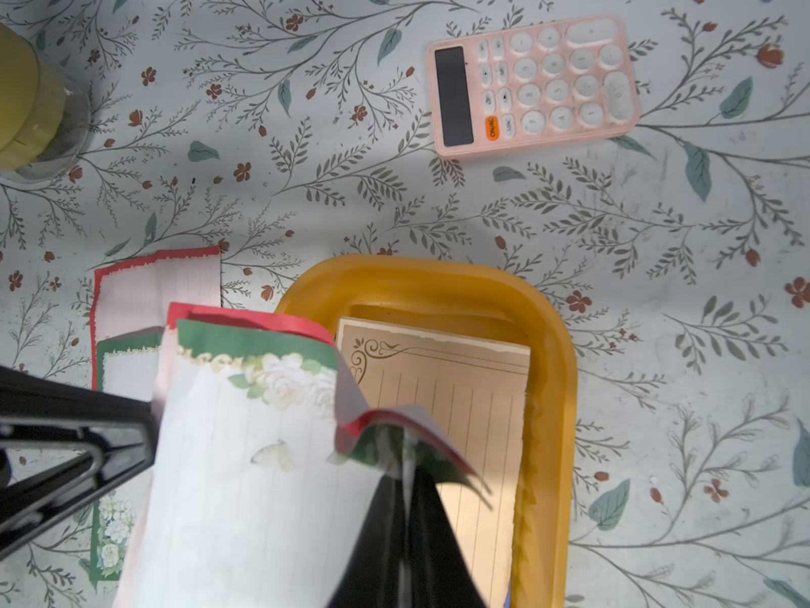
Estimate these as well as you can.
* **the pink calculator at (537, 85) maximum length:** 14.2 cm
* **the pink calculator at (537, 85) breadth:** 8.7 cm
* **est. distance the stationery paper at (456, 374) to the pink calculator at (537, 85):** 20.0 cm
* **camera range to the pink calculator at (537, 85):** 24.5 cm
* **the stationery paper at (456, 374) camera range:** 22.5 cm
